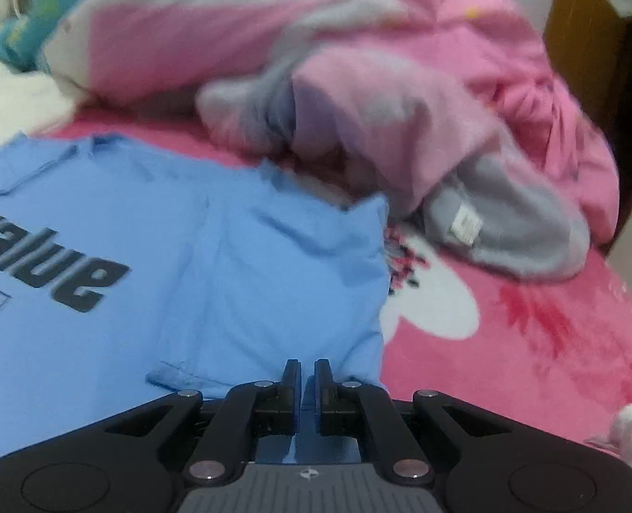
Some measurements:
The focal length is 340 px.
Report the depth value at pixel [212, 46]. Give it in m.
0.360 meters
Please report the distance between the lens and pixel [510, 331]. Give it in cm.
23.5 centimeters
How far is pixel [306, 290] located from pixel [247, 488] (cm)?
13.6 centimeters
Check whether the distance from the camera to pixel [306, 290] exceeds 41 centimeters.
no
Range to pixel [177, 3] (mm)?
329 millimeters
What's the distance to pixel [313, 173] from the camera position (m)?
0.351 meters
